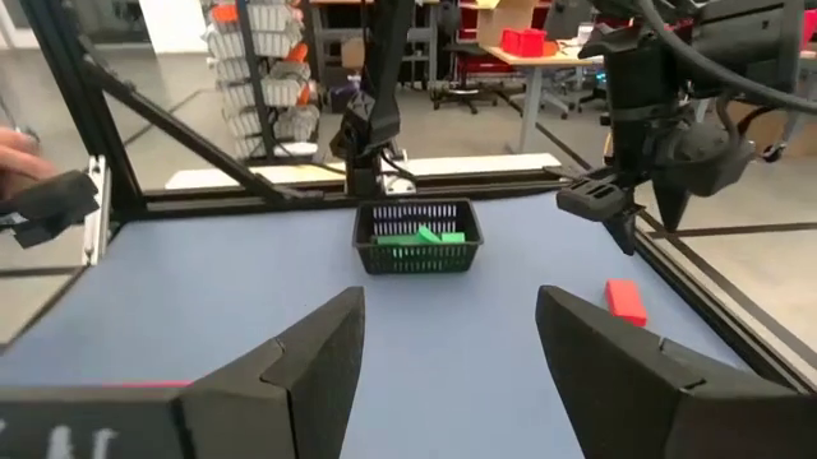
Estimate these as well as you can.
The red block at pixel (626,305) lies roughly 389 mm from the fingertips.
